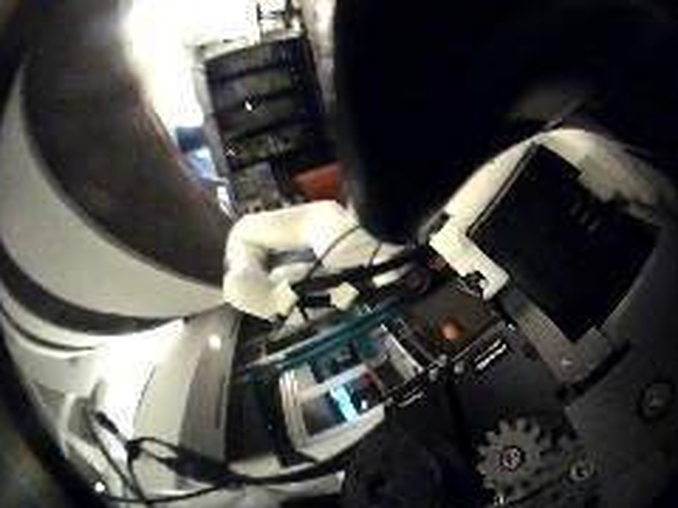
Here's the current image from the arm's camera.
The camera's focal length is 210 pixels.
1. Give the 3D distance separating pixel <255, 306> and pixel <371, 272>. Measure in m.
0.21
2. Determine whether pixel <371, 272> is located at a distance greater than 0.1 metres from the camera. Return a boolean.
true
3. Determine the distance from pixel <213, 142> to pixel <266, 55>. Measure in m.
1.68
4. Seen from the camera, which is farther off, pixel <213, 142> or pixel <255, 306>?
pixel <213, 142>
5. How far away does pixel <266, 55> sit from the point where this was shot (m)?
2.54
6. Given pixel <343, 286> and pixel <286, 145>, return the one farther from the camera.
pixel <286, 145>
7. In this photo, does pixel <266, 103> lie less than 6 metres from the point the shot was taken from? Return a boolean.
true
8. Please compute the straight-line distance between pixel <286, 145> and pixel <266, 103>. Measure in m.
0.81
